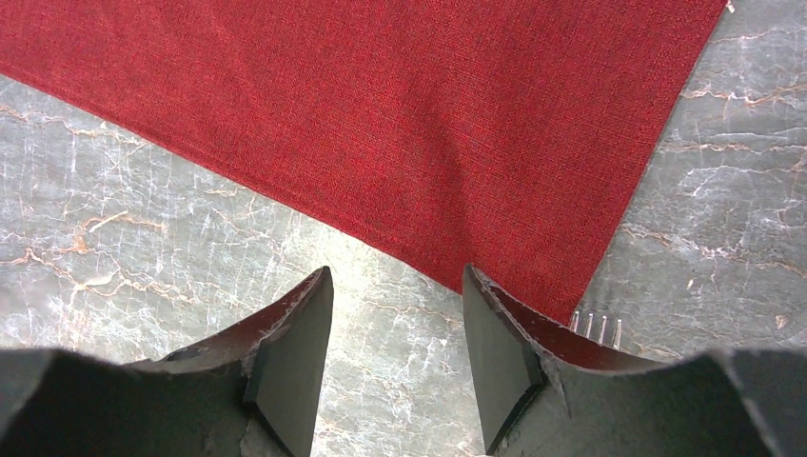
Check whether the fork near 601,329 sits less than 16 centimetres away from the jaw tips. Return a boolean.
true
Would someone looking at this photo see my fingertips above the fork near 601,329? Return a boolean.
true
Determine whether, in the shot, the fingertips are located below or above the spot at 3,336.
above
